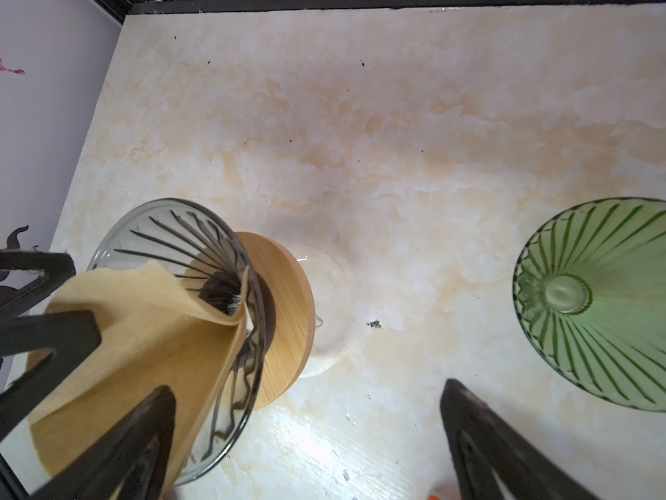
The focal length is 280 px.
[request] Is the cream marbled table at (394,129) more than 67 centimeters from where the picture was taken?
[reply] nope
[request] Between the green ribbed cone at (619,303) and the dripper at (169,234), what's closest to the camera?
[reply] dripper
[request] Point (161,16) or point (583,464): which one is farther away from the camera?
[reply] point (161,16)
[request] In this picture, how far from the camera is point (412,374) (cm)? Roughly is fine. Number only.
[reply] 25
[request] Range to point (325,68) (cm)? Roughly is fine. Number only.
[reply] 31
